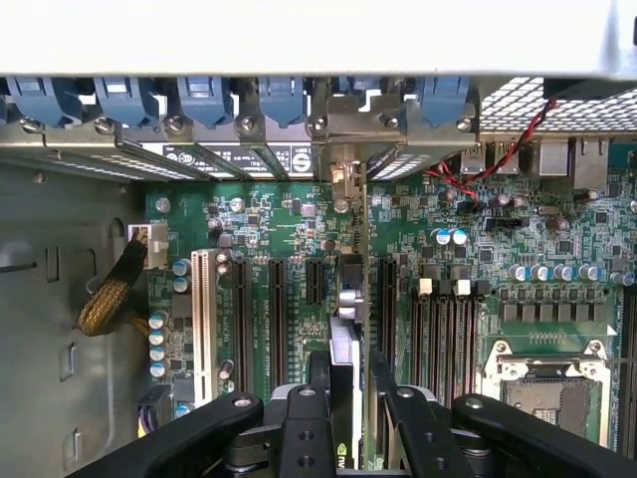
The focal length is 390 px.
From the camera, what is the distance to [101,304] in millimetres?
155

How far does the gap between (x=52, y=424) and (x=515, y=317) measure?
0.746 feet

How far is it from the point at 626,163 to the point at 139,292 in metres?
0.284

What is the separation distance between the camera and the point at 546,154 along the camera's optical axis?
19.1 centimetres

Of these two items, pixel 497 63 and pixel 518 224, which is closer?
pixel 497 63

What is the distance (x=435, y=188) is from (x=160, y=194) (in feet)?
0.508

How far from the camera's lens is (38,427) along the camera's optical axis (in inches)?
5.76

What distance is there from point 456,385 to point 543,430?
0.147 m

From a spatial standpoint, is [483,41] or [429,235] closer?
[483,41]

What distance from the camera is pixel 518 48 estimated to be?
2.67 inches

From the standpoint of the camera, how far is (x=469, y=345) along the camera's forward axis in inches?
8.81

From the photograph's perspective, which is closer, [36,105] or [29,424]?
[36,105]

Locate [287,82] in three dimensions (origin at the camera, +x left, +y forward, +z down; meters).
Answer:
(0.007, 0.093, -0.039)

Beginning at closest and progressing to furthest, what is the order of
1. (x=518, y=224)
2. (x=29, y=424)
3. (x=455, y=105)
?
1. (x=455, y=105)
2. (x=29, y=424)
3. (x=518, y=224)

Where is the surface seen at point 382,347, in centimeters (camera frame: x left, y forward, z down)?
(-3.7, 22.3, 5.9)

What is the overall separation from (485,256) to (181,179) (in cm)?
17.5

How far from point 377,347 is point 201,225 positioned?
0.121 metres

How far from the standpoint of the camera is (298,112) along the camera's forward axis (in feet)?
0.327

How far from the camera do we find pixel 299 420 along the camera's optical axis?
0.089 m

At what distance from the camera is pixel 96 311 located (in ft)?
0.509

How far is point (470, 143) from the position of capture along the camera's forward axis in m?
0.110

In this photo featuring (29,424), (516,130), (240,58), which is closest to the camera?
(240,58)

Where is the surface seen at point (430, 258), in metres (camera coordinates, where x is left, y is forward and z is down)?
(-0.064, 0.222, 0.008)
